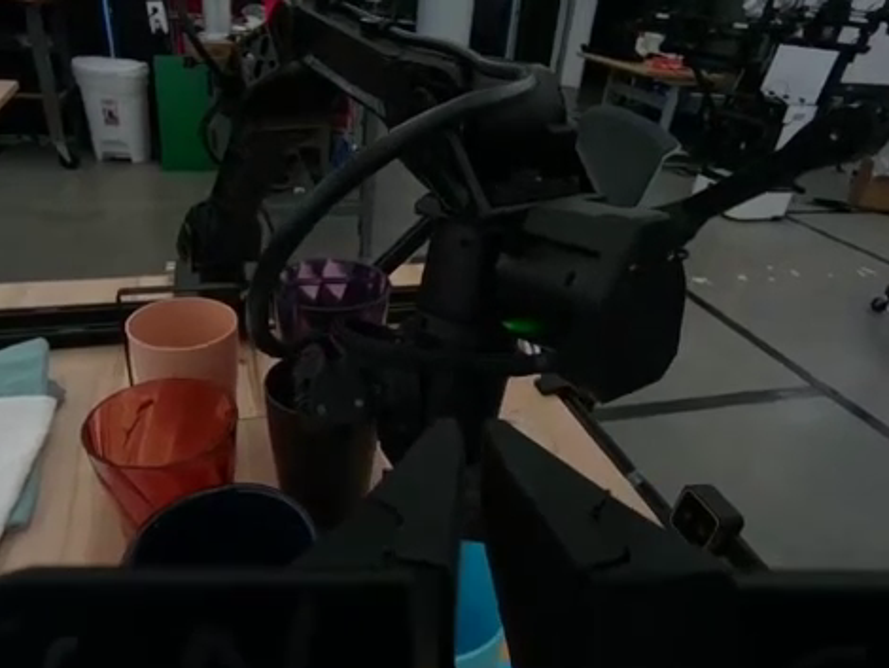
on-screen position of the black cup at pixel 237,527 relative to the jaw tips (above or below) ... Below.
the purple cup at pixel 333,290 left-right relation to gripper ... Left.
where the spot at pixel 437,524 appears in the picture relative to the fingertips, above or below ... Below.
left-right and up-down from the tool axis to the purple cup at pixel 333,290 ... Left by 83 mm / down by 70 mm.
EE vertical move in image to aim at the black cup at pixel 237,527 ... Down.
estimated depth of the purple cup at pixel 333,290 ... 490 mm.
